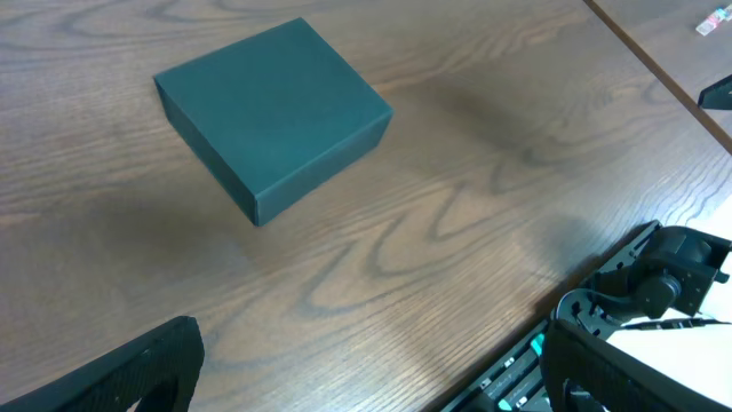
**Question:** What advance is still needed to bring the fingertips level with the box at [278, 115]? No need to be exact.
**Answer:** ~34 cm

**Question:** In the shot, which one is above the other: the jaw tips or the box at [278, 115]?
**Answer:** the box at [278, 115]

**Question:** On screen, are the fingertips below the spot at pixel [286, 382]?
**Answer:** no

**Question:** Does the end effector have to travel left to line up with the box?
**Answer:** yes

